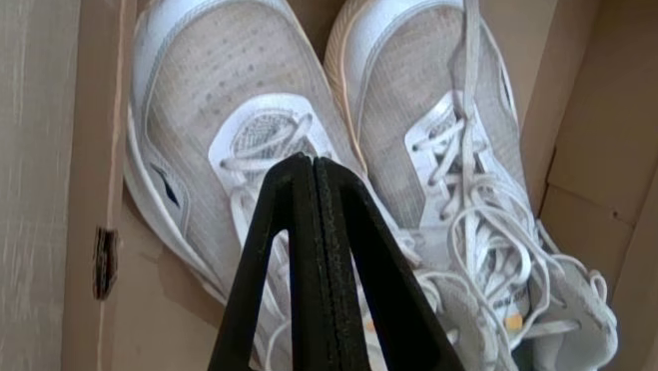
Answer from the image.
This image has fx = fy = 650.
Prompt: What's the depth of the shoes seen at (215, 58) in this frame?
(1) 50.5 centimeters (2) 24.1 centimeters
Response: 2

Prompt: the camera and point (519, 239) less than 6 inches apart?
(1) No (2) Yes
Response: 1

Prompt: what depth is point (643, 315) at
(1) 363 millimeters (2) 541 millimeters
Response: 1

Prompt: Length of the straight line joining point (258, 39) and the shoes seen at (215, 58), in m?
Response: 0.019 meters

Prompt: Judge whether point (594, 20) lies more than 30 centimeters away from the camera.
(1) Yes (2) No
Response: 1

